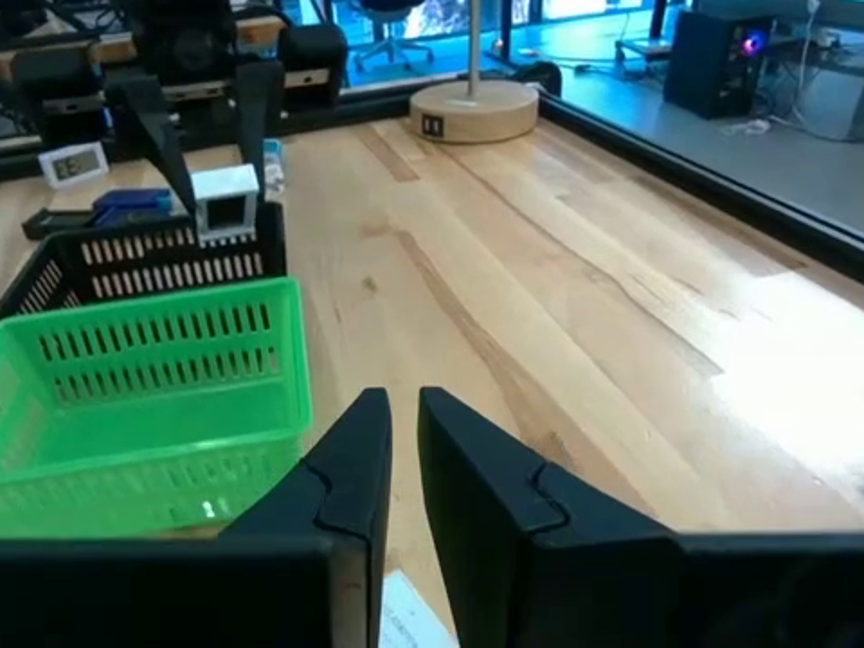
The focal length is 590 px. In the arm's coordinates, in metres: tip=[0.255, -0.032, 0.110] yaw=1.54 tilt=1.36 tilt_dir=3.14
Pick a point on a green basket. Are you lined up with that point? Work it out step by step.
Green basket: at (119, 422)
Spot straight below the gripper: below the image
Error right in the image ~ -0.150 m
Error up in the image ~ 0.144 m
Image right, in the arm's axes = (cos(yaw), sin(yaw)) = (cos(1.54), sin(1.54)) = (0.031, 1.000)
Image up, in the arm's axes = (-sin(yaw), cos(yaw)) = (-1.000, 0.031)
Move = error right * image right + error up * image up = -0.150 * (0.031, 1.000) + 0.144 * (-1.000, 0.031) = (-0.149, -0.146) m
Target = tip + move = (0.255, -0.032) + (-0.149, -0.146) = (0.106, -0.178) m
Length of the move = sqrt((-0.149)**2 + (-0.146)**2) = 0.209 m
Lined up (within 0.02 m)? 0.209 >= 0.02, so no
